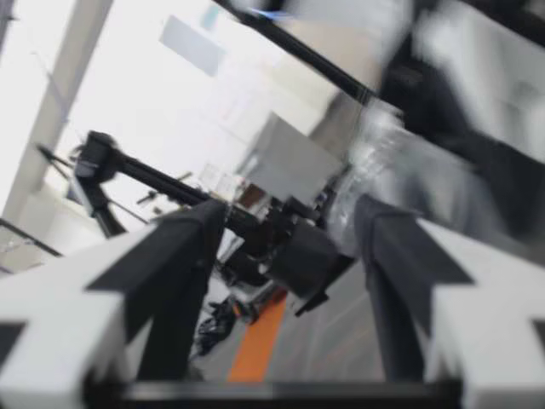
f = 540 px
In this image, is the surface at column 306, row 228 over 53 cm away from the camera? Write 1 for yes and 0 for no. Answer: 1
Distance of the surface at column 301, row 216 from the lens? Answer: 86.0 cm
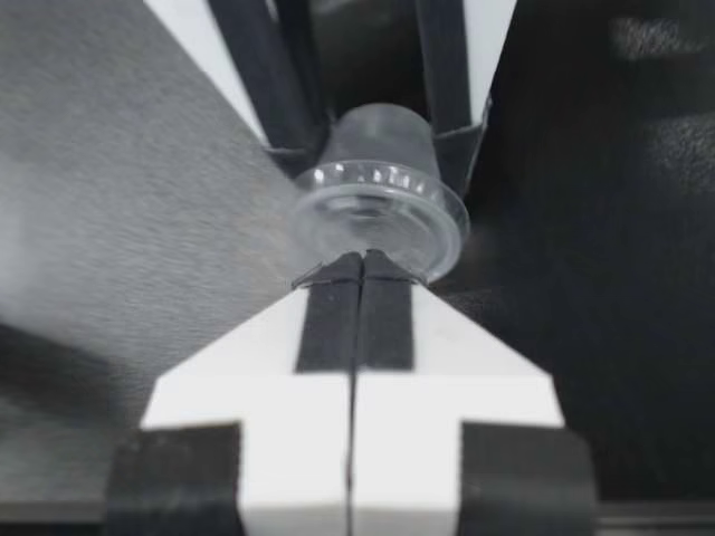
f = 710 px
In this image, is the surface at column 657, row 209 over 34 cm away from the camera? Write 1 for yes and 0 for no. Answer: 0
Distance of the surface at column 136, row 350 from the lens? Answer: 23.1 cm
